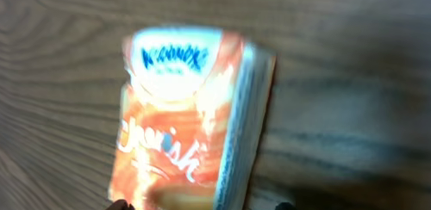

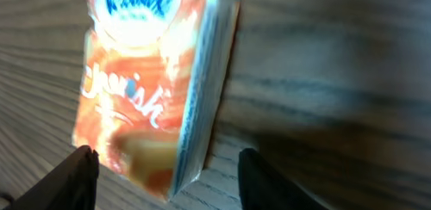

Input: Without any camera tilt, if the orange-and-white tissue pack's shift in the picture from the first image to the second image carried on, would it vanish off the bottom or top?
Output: top
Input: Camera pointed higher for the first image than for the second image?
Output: yes
